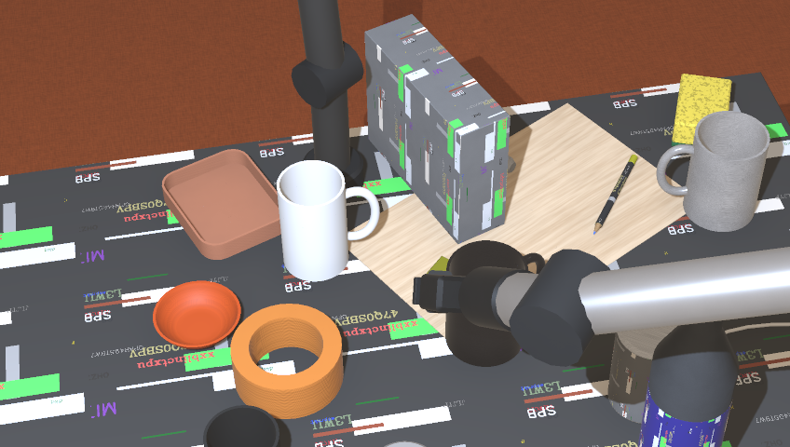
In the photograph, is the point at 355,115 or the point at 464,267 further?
the point at 355,115

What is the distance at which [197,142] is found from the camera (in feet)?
8.966

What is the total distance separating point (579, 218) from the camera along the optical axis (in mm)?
1753

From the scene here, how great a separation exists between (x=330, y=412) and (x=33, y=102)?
4.723 ft

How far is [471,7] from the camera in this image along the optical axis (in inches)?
117.72

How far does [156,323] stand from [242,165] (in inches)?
10.65

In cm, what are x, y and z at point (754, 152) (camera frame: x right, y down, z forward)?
(40.1, -8.0, 172.7)

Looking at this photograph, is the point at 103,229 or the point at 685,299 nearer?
the point at 685,299

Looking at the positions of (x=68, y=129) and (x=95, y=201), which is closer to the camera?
(x=95, y=201)

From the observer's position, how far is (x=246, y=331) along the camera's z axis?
1.582 metres

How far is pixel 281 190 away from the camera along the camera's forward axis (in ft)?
5.422

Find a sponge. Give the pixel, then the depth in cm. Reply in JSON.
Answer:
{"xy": [698, 104], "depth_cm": 182.9}

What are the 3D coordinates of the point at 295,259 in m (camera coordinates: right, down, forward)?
(-0.108, 0.039, 1.674)

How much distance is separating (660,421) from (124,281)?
62.9cm

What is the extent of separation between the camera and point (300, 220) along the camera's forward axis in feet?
5.331

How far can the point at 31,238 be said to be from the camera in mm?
1744

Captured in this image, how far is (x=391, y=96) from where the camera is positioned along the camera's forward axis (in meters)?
1.734

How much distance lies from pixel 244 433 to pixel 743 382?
20.22 inches
